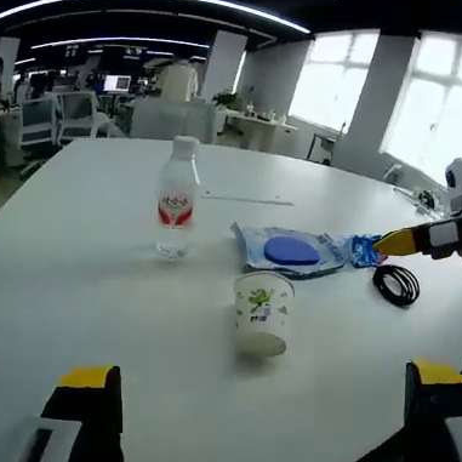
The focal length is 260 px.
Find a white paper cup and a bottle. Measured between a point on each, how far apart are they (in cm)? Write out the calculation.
White paper cup: pixel (262, 294), depth ≈ 27.3 cm
Bottle: pixel (178, 182), depth ≈ 29.7 cm
Difference across the image ≈ 16.8 cm
Depth difference = 29.7 - 27.3 = 2.4 cm
Total distance = √(difference across the image² + depth difference²) = √(16.8² + 2.4²) = 17.0 cm
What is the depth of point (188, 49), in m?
4.51
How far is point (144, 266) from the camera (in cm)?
33.8
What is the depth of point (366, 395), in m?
0.25
